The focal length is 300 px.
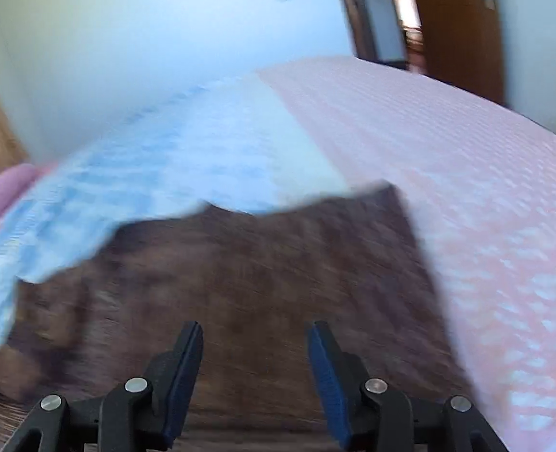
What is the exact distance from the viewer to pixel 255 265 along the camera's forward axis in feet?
0.673

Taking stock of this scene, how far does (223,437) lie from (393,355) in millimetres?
97

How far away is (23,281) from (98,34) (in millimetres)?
2178

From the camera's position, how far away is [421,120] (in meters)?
0.363

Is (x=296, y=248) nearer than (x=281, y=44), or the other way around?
(x=296, y=248)

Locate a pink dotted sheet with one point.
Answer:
[515,233]

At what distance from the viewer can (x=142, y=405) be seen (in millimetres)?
60

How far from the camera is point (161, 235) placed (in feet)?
0.914

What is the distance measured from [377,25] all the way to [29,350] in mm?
4418

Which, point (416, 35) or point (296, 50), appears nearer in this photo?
point (296, 50)

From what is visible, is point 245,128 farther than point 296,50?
No

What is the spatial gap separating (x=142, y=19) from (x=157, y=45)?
250 mm

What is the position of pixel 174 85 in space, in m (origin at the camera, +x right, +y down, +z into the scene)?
(-0.723, -1.042, 1.890)

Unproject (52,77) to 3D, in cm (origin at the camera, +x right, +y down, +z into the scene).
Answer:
(-170.9, -123.1, 159.2)

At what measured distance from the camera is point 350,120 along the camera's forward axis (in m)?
0.414

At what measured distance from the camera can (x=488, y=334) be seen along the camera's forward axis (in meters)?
0.125

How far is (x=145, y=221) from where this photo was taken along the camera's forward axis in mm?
297

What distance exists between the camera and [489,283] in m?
0.150
